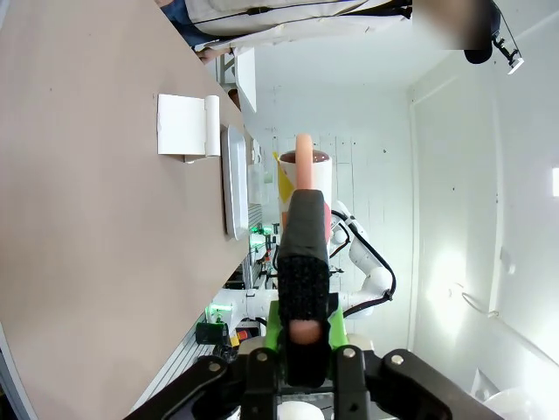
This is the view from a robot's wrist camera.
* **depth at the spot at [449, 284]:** 2.82 m.
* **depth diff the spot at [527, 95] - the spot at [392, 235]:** -2.20 m.
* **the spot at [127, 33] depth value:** 0.35 m.
